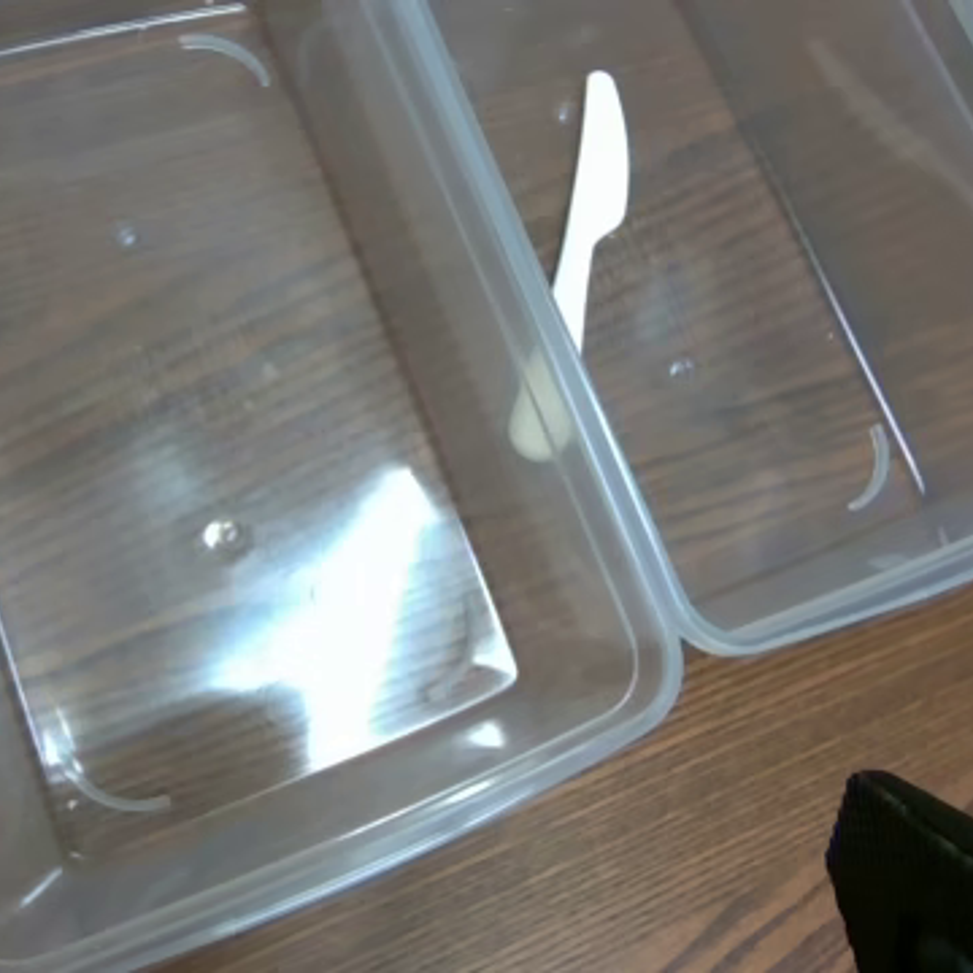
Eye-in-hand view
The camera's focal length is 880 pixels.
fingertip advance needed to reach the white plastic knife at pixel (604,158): 12 inches.
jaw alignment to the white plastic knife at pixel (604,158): Right: 3 inches, then up: 1 inch.
